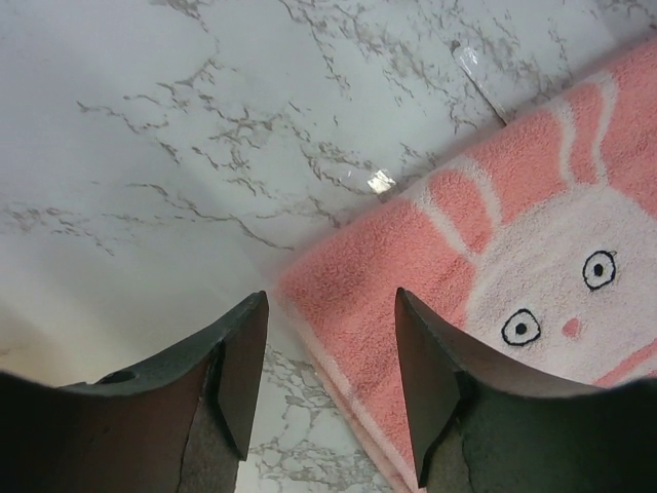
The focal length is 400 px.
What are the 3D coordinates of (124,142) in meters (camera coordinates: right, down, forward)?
(-0.081, -0.041, 0.154)

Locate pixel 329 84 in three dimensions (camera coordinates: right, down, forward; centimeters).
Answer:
(-0.2, -6.8, 16.7)

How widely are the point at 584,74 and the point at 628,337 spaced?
140mm

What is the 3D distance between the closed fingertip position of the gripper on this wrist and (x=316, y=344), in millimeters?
32

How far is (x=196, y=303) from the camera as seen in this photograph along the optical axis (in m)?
0.171

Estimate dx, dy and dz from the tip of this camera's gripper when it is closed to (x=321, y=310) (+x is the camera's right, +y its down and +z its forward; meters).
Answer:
(-0.004, 0.008, 0.019)

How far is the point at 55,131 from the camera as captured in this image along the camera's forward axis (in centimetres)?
14.8

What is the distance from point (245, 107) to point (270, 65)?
1.9 centimetres

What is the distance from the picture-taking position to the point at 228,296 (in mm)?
174

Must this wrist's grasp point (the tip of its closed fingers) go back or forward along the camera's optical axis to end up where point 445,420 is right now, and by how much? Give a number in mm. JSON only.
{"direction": "back", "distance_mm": 63}

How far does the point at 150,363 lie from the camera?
0.083 m

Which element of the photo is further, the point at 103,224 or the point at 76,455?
the point at 103,224

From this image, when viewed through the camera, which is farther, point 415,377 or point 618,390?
point 415,377

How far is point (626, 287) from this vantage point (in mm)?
209

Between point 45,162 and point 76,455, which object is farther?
point 45,162

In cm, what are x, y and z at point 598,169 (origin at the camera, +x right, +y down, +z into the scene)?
(12.7, -3.7, 19.1)

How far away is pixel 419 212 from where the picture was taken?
16.5 centimetres

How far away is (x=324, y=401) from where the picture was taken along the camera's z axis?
194mm

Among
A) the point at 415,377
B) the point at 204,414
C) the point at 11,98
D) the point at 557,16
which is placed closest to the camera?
the point at 204,414

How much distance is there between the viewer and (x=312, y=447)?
0.197 m

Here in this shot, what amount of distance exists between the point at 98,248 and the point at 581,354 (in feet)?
0.782

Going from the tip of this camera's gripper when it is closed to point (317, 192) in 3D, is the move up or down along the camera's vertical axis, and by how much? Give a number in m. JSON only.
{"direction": "up", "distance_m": 0.043}

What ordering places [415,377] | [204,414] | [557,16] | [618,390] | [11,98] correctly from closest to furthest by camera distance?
[618,390] < [204,414] < [415,377] < [11,98] < [557,16]

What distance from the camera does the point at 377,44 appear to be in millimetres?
168

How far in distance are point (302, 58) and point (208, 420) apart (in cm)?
13.9

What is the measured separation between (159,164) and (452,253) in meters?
0.129
